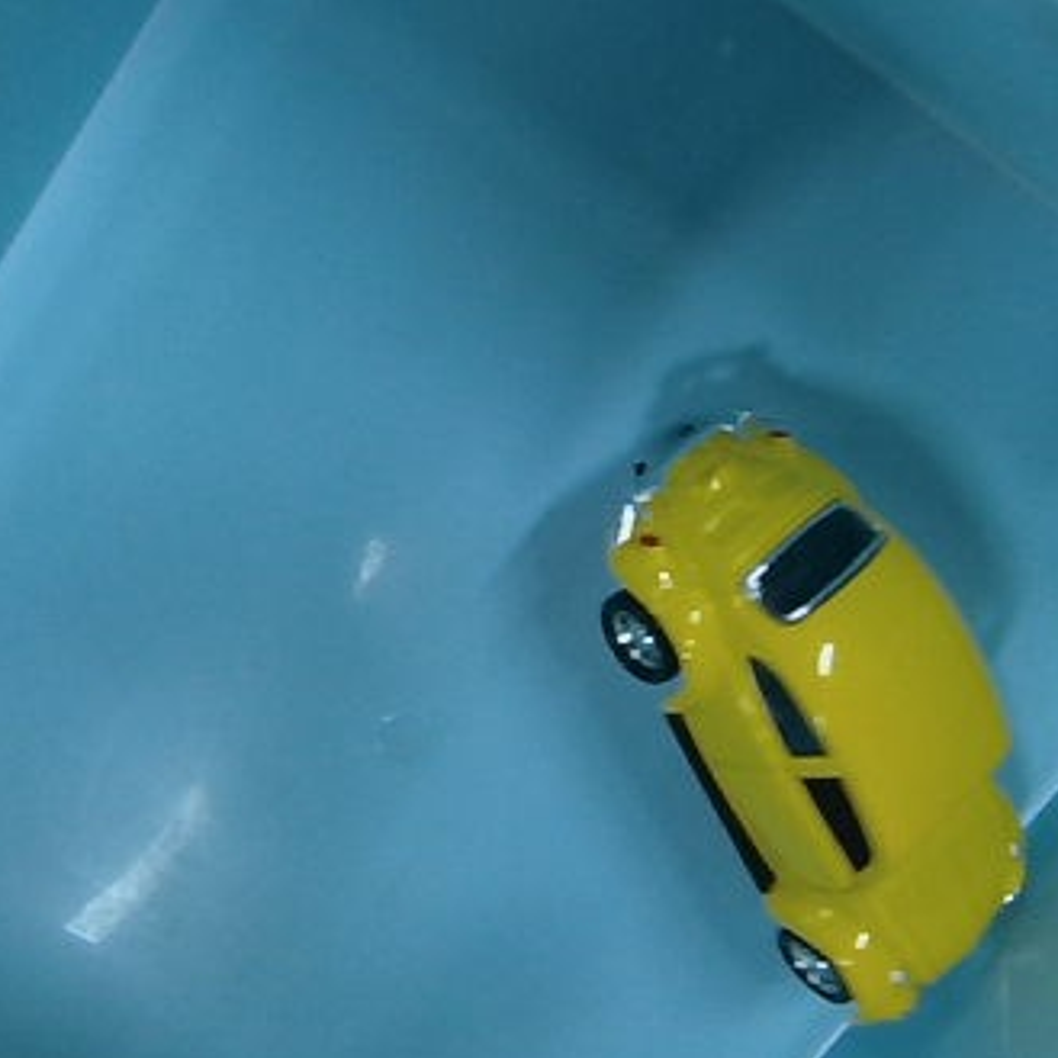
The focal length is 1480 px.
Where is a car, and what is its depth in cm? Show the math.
Pixel: (831, 715)
Edge pixels: (695, 775), (964, 624)
Size in the image = √((964 − 695)² + (775 − 624)²) = 308 px
Actual size ≈ 5.4 cm
Distance = focal length × actual size / size in the image = 1480 × 5.4 / 308 = 25.9 cm
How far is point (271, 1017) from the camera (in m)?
0.301
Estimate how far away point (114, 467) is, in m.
0.274
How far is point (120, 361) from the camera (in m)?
0.270
